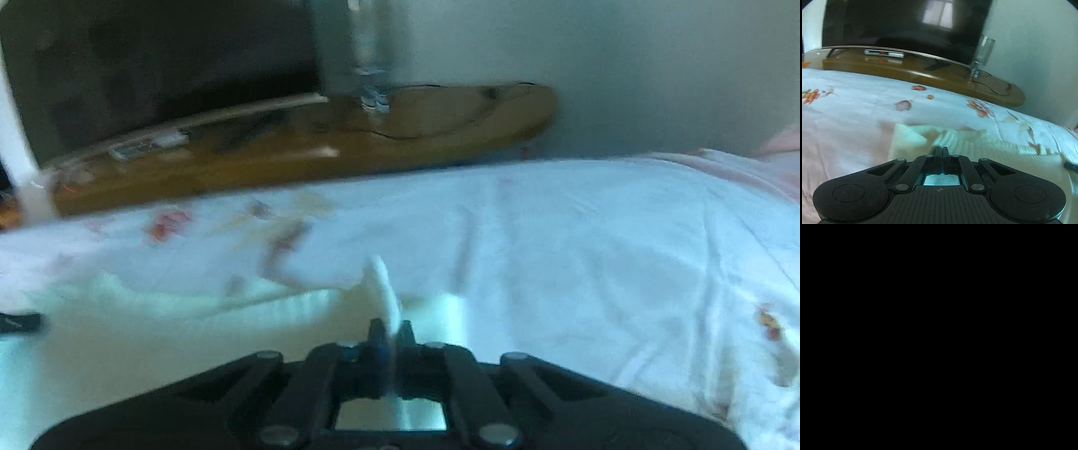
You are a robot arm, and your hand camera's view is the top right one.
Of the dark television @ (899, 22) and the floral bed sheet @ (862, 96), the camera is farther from the dark television.
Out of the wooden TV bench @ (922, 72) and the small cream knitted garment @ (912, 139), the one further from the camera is the wooden TV bench.
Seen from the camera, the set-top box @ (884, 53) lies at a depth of 66.3 cm.
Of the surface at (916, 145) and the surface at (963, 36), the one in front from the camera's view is the surface at (916, 145).
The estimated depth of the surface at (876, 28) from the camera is 54.8 cm.
